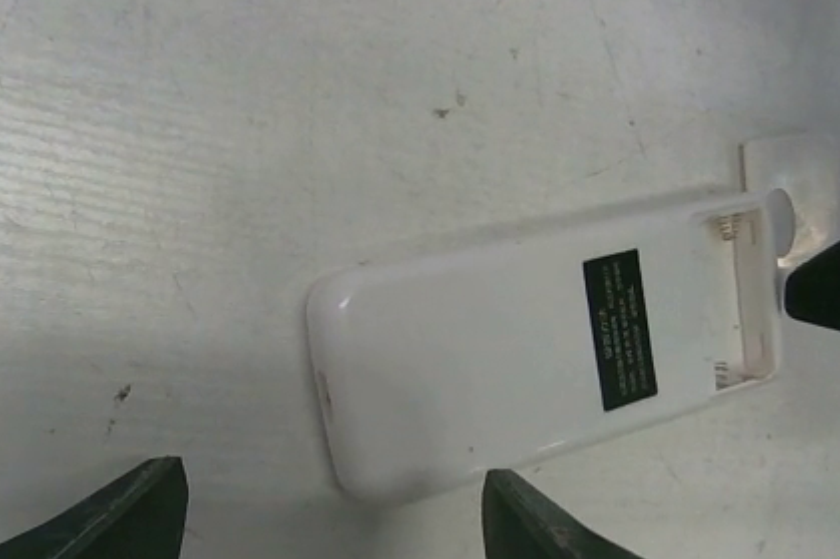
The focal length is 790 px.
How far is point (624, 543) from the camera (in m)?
0.221
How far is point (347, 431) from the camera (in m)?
0.165
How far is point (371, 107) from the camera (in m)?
0.179
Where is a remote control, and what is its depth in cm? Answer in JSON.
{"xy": [522, 359], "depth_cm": 18.0}
